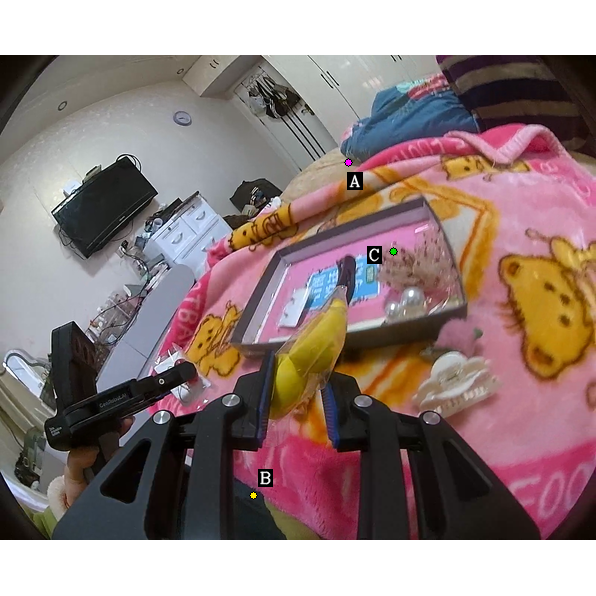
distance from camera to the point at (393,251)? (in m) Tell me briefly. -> From where the picture was taken, the point at (393,251) is about 0.263m away.
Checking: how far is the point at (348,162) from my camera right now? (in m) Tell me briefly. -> Looking through the camera, the point at (348,162) is about 0.910m away.
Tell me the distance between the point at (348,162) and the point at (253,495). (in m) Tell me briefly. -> The point at (348,162) and the point at (253,495) sit about 1.168m from each other.
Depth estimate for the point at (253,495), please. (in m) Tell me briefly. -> Along the camera's viewing axis, the point at (253,495) is 0.186m out.
